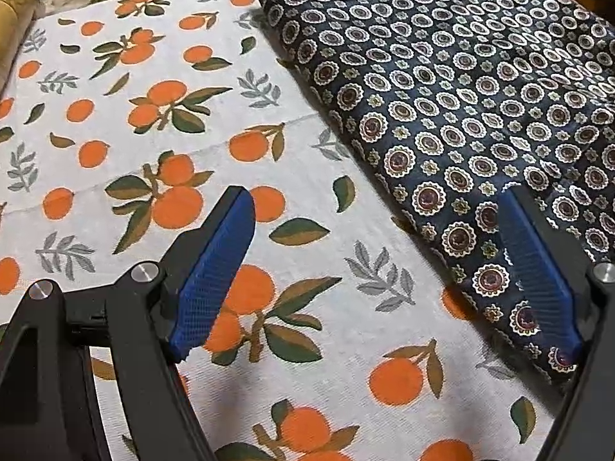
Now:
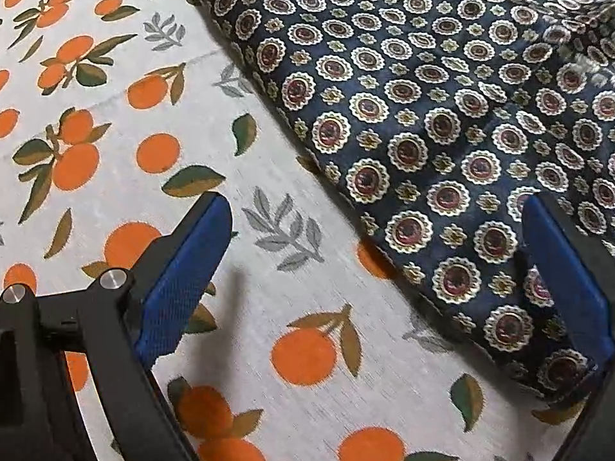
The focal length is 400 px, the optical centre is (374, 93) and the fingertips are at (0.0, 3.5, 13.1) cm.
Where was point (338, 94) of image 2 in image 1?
[434, 167]
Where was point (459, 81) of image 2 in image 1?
[525, 159]
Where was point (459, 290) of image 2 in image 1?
[530, 326]
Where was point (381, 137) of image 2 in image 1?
[470, 204]
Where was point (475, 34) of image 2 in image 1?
[535, 116]
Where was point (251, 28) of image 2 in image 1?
[353, 101]
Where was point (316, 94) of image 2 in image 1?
[416, 166]
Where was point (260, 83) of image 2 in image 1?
[360, 150]
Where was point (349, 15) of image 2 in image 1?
[433, 93]
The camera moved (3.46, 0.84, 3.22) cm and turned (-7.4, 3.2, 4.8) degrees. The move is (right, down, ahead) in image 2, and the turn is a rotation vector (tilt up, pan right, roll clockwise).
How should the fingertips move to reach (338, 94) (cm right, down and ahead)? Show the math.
Match in image 1: (434, 167)
Lens distortion: small
With the camera's turn undone = (434, 167) rotated by (7.4, -3.2, -4.8) degrees = (414, 110)
Parallax in x = 414 − 338 = 76 px
Pixels from centre = 414 − 374 = 40 px
Depth = (focal length × move right − pixels from centre × move ahead) / parallax = (400 × 3.46 − 40 × 3.22) / 76 = (1384 − 128.8) / 76 = 1255.2 / 76 = 16.5 cm
Right of the camera = (x − centre x) × depth / focal length = (338 − 374) × 16.5 / 400 = -1.5 cm
Down from the camera = (y − centre y) × depth / focal length = (94 − 93) × 16.5 / 400 = 0.0 cm
Offset = (right, down, depth) − fingertips = (-1.5, 0.0, 16.5) − (0.0, 3.5, 13.1) = (-1.5, -3.5, 3.4) cm
If I closed now, would that point be between the fingertips? no
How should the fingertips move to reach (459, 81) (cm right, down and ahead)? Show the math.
Match in image 1: (525, 159)
Lens distortion: too large to triangulate
Depth by eye ≈ 17.9 cm
Right of the camera = (x − centre x) × depth / focal length = (459 − 374) × 17.9 / 400 = 3.8 cm
Down from the camera = (y − centre y) × depth / focal length = (81 − 93) × 17.9 / 400 = -0.5 cm
Offset = (right, down, depth) − fingertips = (3.8, -0.5, 17.9) − (0.0, 3.5, 13.1) = (3.8, -4.0, 4.8) cm
If I closed now, would that point be between the fingertips? no
